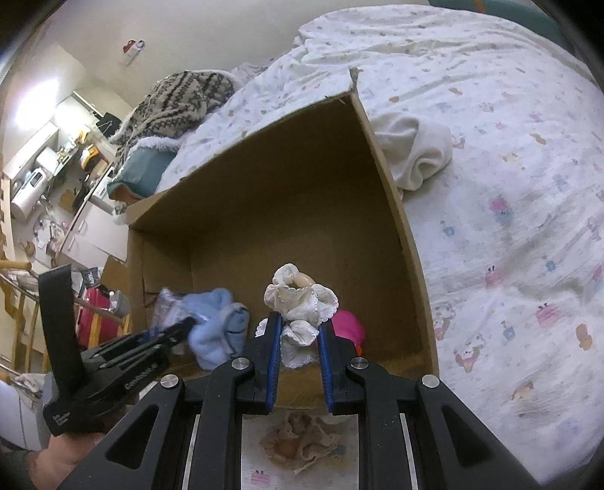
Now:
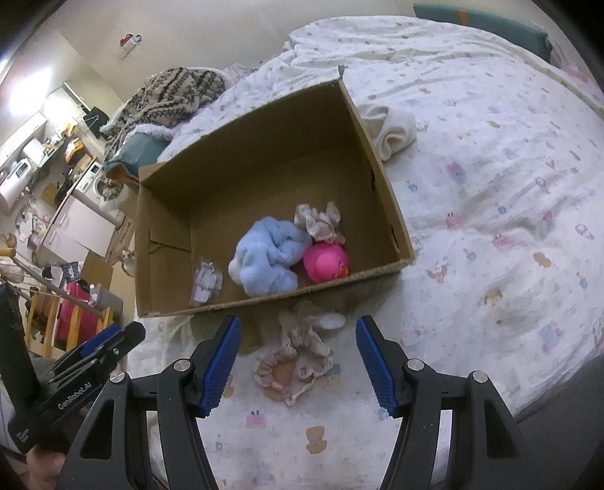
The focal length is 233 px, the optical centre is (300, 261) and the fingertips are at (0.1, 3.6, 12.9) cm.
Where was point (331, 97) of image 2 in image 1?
[343, 115]
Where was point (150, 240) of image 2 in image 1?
[144, 290]
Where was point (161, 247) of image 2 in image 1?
[156, 297]
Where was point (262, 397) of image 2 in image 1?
[267, 460]
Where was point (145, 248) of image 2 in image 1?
[140, 301]
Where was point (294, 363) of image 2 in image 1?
[297, 441]
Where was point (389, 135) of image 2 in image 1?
[420, 159]
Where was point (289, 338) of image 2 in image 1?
[291, 424]
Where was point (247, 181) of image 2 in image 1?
[249, 217]
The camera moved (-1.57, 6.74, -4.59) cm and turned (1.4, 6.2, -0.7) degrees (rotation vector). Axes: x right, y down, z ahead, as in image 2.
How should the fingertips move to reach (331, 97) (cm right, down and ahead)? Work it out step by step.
Match in image 1: (343, 115)
Lens distortion: too large to triangulate
Depth ≈ 18.7 cm
Right of the camera ≈ 3.1 cm
Down from the camera ≈ -16.3 cm
From the fingertips = (right, down, depth) - fingertips = (3.1, -16.3, 18.7) - (0.1, 3.6, 12.9) = (3.0, -19.9, 5.8) cm
Would closing now pinch that exact spot? no
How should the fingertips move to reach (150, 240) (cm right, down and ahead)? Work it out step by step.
Match in image 1: (144, 290)
Lens distortion: too large to triangulate
Depth ≈ 25.6 cm
Right of the camera ≈ -19.5 cm
Down from the camera ≈ -2.8 cm
From the fingertips = (right, down, depth) - fingertips = (-19.5, -2.8, 25.6) - (0.1, 3.6, 12.9) = (-19.6, -6.4, 12.7) cm
Would closing now pinch that exact spot? no
